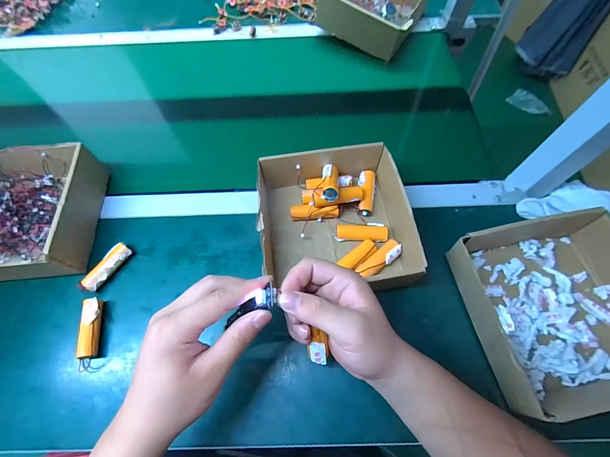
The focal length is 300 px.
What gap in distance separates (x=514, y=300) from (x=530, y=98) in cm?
173.4

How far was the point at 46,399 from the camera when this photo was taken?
0.358m

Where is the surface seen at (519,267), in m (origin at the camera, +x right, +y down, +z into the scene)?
(0.285, 0.052, 0.391)

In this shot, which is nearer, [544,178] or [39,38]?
[544,178]

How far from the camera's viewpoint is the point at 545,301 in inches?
14.93

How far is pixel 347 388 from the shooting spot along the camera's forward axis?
355 millimetres

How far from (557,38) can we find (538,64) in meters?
0.126

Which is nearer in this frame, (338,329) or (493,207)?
(338,329)

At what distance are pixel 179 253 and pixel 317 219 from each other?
0.680ft

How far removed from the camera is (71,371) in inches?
14.41

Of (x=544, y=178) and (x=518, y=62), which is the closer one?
(x=544, y=178)

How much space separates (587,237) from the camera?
0.391 m

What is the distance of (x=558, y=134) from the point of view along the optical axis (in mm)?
375

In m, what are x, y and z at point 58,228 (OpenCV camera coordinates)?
(-0.317, 0.000, 0.379)

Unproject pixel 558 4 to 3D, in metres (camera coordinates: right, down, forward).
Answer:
(1.264, -1.120, 1.474)

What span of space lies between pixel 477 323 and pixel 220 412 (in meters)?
0.323

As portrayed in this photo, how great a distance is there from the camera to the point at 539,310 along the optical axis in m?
0.376

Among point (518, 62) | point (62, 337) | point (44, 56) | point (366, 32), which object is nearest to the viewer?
point (62, 337)

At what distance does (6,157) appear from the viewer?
45.2 centimetres

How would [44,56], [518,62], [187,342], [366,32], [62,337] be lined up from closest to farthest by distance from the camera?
1. [187,342]
2. [62,337]
3. [366,32]
4. [44,56]
5. [518,62]

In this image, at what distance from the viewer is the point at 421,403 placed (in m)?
0.267

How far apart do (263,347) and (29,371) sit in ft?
0.965

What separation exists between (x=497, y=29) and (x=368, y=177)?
1.754 feet
